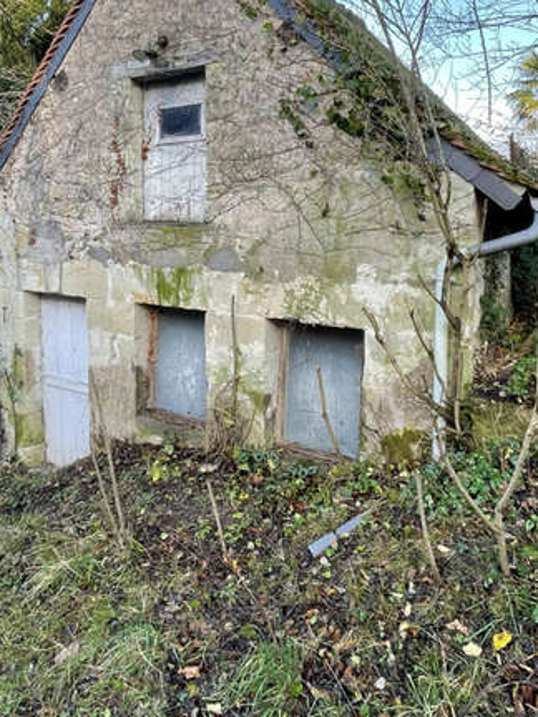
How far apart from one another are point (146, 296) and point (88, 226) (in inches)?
51.4

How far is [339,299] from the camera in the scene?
5.55 meters

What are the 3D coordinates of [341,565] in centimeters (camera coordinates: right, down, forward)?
(51, 142, 461)

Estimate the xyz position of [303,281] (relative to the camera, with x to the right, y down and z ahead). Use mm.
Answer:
(331, -792, 5693)

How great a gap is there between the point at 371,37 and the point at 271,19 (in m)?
1.02

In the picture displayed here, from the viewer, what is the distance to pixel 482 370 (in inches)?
228

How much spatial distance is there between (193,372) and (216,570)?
8.56ft

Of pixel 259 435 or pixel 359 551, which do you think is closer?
pixel 359 551

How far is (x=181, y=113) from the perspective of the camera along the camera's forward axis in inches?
246

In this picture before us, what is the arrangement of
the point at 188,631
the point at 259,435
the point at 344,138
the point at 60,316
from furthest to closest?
the point at 60,316 → the point at 259,435 → the point at 344,138 → the point at 188,631

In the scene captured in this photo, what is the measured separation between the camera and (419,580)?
166 inches

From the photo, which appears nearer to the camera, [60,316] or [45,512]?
[45,512]

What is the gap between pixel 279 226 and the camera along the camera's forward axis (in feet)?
18.7

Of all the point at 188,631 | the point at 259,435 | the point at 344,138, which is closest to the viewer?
the point at 188,631

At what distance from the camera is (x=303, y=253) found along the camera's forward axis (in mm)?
5623

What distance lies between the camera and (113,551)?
214 inches

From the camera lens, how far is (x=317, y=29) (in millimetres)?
4956

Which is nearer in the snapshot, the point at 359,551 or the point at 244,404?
the point at 359,551

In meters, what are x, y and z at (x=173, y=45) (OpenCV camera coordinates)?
(-1.06, -3.47, 5.85)

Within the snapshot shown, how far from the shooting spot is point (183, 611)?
180 inches

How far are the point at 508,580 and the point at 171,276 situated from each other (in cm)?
428

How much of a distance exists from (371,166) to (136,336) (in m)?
3.51

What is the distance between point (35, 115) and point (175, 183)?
251 centimetres
